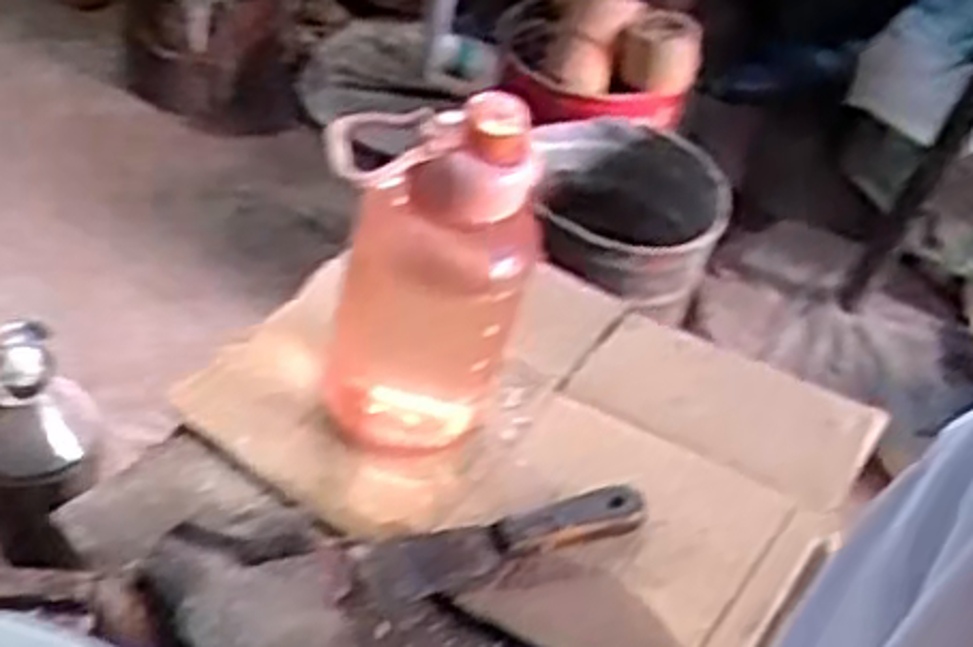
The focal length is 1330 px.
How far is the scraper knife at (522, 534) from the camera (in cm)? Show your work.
Edges: (378, 578), (646, 510)
Actual span across the view ≈ 16.9 cm
Span in pixels = √((646 - 378)² + (578 - 510)²) = 276 px
Depth = focal length × actual span / span in pixels = 1330 × 16.9 / 276 = 81.4 cm
